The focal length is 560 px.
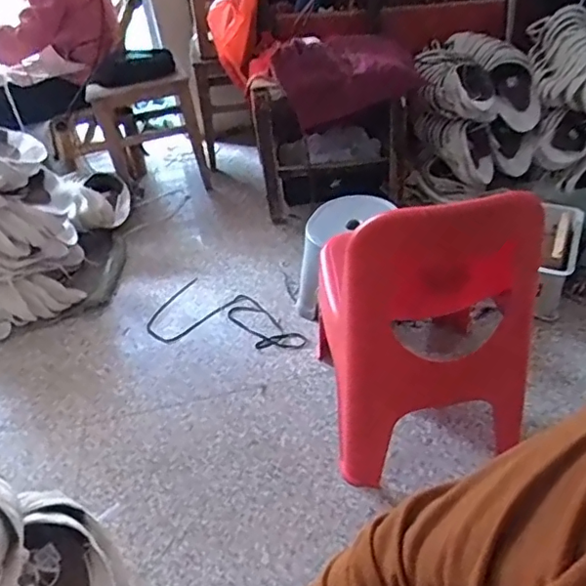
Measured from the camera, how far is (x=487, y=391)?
2.972 ft

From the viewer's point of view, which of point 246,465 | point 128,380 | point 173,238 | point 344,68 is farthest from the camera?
point 173,238

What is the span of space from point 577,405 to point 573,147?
0.727 meters

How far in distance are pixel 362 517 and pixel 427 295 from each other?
0.434 m

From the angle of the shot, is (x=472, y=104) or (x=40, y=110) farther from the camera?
(x=40, y=110)

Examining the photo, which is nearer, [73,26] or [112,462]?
[112,462]

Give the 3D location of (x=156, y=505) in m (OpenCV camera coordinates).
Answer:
(-0.262, 0.408, 1.073)

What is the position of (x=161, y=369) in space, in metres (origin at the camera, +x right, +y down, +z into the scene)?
(-0.316, 0.184, 1.343)

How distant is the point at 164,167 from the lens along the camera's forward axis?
2185 mm

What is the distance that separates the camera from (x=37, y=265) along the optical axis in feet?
4.939

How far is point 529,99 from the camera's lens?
150.2 centimetres

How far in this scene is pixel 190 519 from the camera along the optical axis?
1.048m

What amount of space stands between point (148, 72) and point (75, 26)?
296 millimetres

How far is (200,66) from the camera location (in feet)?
6.236

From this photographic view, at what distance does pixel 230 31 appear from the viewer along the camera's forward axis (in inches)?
60.22

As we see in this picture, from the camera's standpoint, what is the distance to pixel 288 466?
1.111 meters

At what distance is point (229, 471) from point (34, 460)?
1.393 feet

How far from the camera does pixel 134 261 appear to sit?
167.2 cm

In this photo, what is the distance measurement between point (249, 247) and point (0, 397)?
77.7 centimetres

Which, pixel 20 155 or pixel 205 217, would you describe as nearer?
pixel 20 155

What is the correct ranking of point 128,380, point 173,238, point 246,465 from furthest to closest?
point 173,238 → point 128,380 → point 246,465

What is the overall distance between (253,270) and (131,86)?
29.11 inches

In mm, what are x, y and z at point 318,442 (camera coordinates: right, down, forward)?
(53, 309, 1150)
